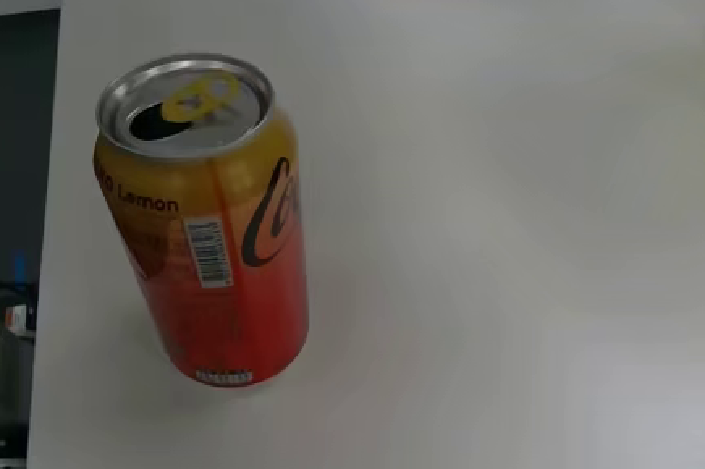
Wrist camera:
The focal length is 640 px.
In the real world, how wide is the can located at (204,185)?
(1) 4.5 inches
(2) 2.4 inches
2
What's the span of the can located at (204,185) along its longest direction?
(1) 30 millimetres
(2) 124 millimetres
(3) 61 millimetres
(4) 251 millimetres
2
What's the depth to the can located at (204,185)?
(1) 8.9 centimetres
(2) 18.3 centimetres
2
